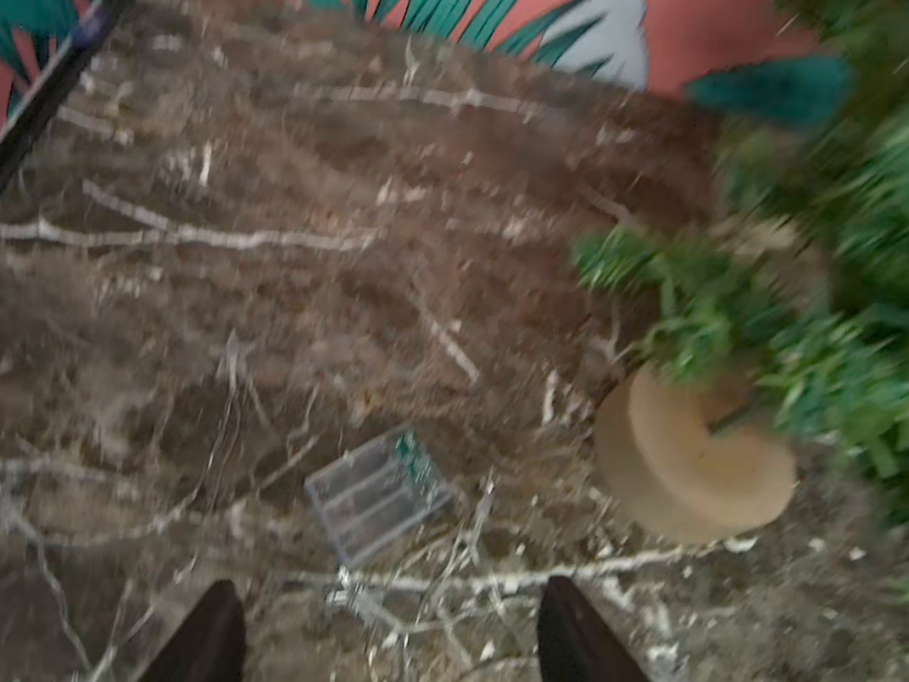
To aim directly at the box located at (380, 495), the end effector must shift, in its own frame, down.
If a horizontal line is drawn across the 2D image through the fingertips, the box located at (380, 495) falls above it.
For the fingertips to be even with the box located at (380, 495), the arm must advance 19.6 cm.
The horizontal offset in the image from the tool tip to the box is 0.3 cm left.
